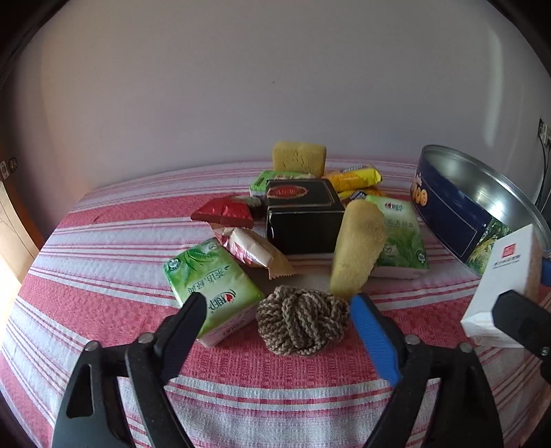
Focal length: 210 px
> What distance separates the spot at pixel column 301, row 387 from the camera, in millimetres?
~98 millimetres
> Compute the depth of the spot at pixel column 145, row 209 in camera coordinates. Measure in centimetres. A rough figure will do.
~25 centimetres
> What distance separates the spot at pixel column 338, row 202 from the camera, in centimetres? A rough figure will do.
~15 centimetres
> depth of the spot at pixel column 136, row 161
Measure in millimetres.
~338 millimetres
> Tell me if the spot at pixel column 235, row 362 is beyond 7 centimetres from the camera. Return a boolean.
true
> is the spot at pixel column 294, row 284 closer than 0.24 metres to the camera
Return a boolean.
true
